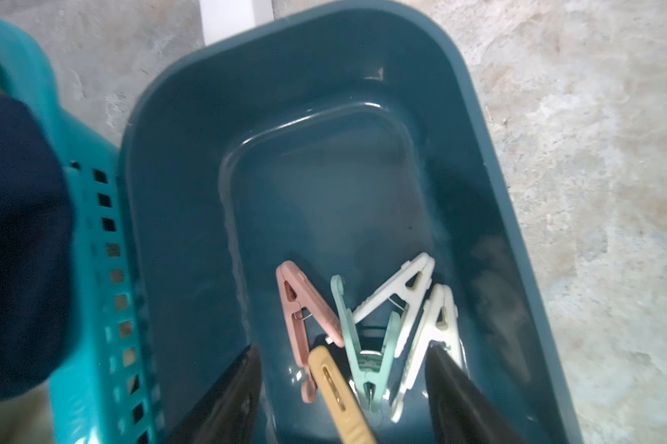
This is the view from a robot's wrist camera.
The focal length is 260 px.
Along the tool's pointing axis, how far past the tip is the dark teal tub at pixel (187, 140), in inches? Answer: 3.6in
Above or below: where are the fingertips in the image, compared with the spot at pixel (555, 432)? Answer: Above
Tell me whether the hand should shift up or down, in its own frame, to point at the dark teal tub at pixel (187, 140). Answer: Up
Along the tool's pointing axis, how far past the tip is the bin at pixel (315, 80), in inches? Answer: 4.4in
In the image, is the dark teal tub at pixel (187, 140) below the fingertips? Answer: No
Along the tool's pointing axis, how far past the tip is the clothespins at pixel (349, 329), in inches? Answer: 1.8in
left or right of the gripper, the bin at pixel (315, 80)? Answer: Left
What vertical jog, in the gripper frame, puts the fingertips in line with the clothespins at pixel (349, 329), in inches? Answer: Down by 1.5in
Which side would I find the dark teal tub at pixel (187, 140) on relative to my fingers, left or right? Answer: Left
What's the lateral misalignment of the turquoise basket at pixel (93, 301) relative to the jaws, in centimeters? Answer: Left by 8.9cm
